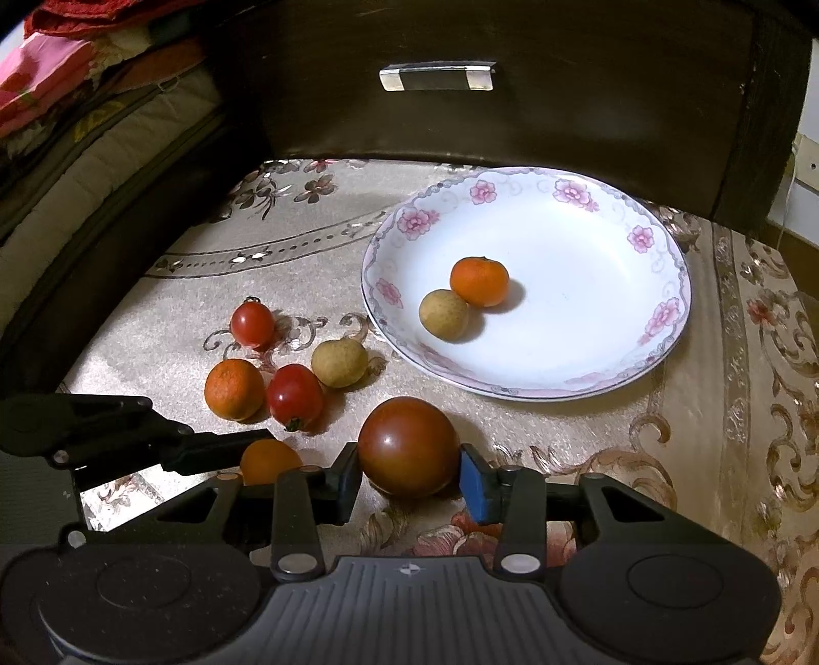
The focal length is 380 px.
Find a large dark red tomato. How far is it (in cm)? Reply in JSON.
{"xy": [408, 442], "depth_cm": 12.5}
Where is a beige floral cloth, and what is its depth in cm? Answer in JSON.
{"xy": [717, 435], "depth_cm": 14.0}
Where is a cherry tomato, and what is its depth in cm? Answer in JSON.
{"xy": [294, 391], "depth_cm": 17.8}
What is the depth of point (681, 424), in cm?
14.9
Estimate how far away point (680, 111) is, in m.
0.16
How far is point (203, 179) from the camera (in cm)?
35.3
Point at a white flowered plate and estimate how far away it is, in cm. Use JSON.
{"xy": [598, 303], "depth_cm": 19.0}
